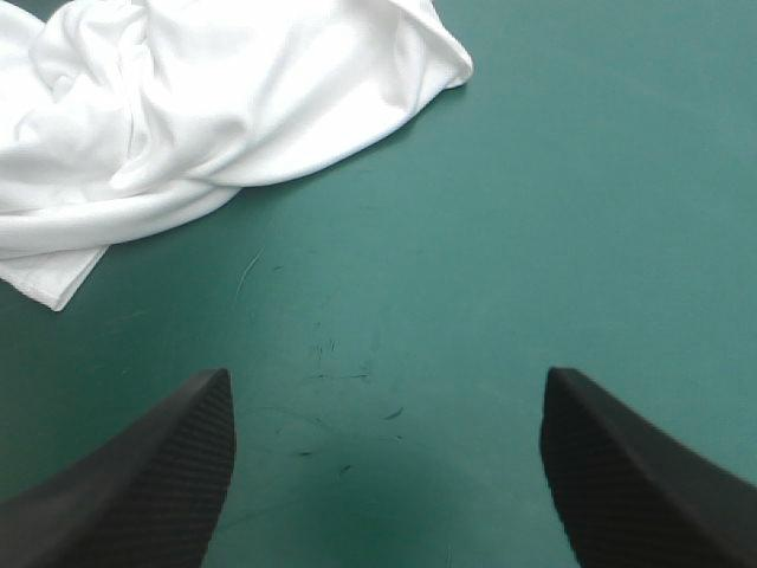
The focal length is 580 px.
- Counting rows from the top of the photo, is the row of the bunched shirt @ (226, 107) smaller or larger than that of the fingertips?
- smaller
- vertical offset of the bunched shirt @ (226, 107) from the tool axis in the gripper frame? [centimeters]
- up: 4.3 cm
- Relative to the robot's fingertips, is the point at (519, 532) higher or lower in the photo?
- lower
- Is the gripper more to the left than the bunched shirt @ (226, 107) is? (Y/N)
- N
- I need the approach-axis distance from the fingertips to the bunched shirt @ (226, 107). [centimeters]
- 16.8 cm
